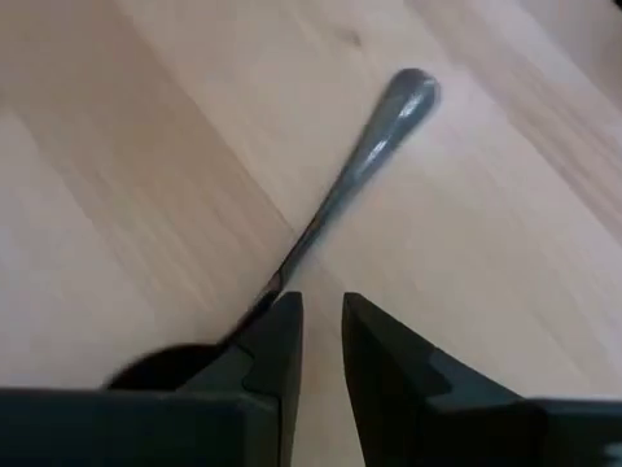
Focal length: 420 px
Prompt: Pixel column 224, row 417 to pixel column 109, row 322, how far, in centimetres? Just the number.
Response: 9.0

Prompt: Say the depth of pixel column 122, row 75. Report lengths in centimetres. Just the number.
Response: 13.4

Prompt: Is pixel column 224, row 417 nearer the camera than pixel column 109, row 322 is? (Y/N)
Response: Y

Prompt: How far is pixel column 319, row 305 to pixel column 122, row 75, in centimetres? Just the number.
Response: 9.8

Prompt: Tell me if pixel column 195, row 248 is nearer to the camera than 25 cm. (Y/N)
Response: Y

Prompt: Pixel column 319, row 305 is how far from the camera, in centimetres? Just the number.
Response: 12.6

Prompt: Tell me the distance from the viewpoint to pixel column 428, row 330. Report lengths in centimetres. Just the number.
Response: 13.1

